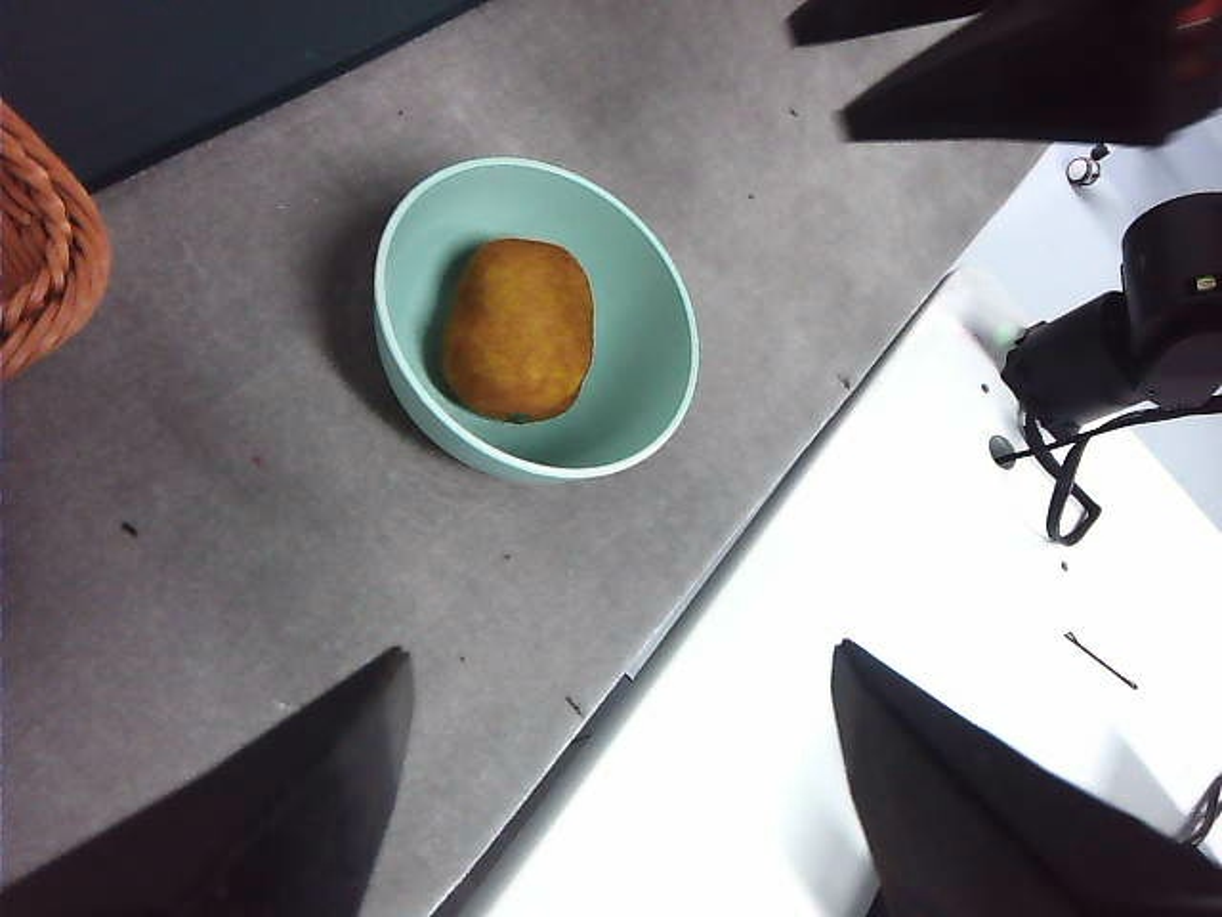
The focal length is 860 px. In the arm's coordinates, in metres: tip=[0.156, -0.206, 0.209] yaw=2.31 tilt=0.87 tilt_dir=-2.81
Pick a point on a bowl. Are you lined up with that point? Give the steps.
Bowl: at (659, 394)
Going straight down, the gripper lands at: (380, 774)
Offset right in the image ≈ 0.080 m
Offset up in the image ≈ 0.134 m
Image right, in the arm's axes = (cos(yaw), sin(yaw)) = (cos(2.31), sin(2.31)) = (-0.674, 0.739)
Image up, in the arm's axes = (-sin(yaw), cos(yaw)) = (-0.739, -0.674)
Move = offset right × image right + offset up × image up = 0.080 × (-0.674, 0.739) + 0.134 × (-0.739, -0.674) = (-0.153, -0.031) m
Goal = tip + move = (0.156, -0.206) + (-0.153, -0.031) = (0.003, -0.237) m
Length of the move = √((-0.153)² + (-0.031)²) = 0.156 m
Lined up (within 0.02 m)? 0.156 ≥ 0.02, so no
